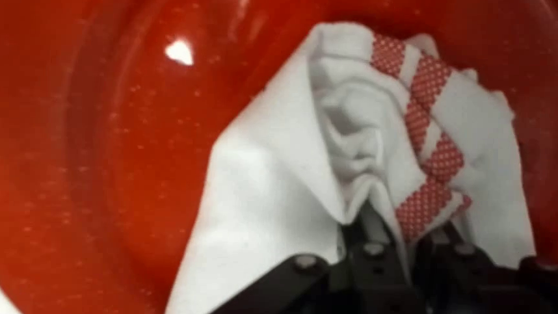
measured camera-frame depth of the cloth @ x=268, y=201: 6.0in
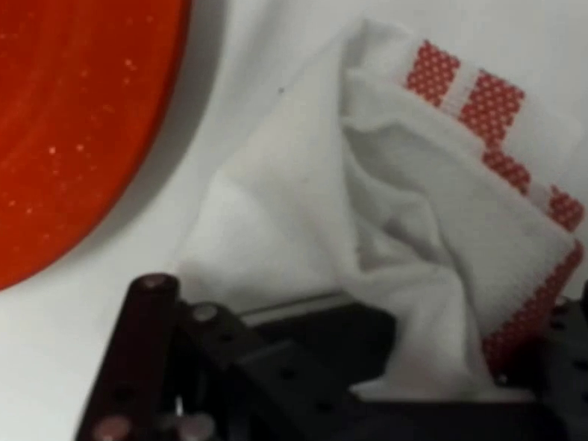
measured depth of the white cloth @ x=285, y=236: 5.2in
